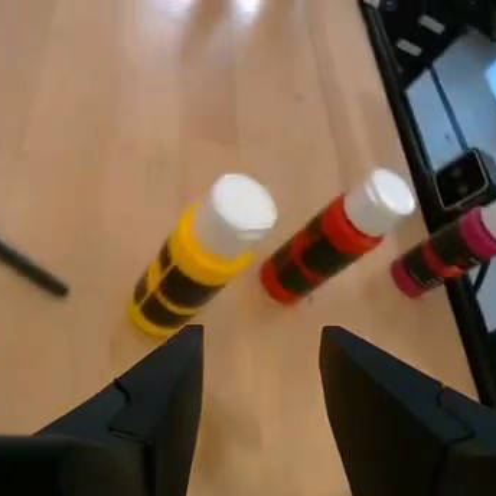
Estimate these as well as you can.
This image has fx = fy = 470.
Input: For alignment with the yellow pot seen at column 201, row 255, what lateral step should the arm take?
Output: Left by 1.7cm.
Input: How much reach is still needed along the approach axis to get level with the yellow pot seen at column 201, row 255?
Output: 7.8cm.
